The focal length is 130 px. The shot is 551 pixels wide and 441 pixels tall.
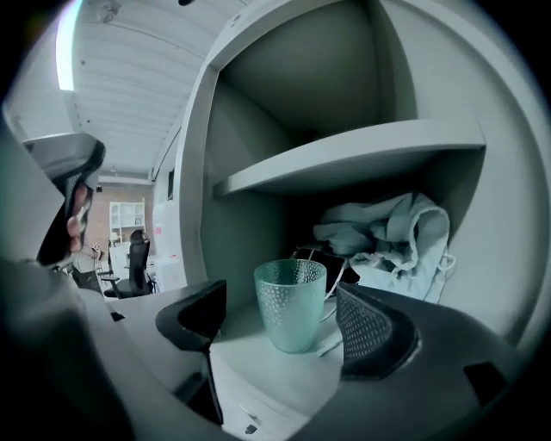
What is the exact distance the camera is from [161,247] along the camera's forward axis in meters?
0.854

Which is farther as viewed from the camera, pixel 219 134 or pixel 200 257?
pixel 219 134

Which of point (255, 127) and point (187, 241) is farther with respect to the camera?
point (255, 127)

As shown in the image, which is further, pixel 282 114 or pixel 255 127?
pixel 282 114

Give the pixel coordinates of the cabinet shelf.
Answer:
(258, 379)

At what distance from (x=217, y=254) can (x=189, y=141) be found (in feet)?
0.500

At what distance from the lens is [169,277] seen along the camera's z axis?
0.810 metres

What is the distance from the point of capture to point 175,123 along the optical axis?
4.999 feet

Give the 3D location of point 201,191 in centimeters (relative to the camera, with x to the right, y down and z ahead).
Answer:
(-8.4, -3.2, 13.3)

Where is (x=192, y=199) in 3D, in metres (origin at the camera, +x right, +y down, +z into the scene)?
(-0.090, -0.022, 0.126)

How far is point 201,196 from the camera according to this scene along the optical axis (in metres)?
0.134

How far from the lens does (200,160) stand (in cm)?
13.2

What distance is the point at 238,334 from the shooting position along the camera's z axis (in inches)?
5.36

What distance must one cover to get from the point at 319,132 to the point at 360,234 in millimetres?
349

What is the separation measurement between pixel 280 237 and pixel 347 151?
244mm

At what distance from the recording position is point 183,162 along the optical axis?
0.119m

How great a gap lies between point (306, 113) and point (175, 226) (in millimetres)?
386

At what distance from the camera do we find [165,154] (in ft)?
6.707
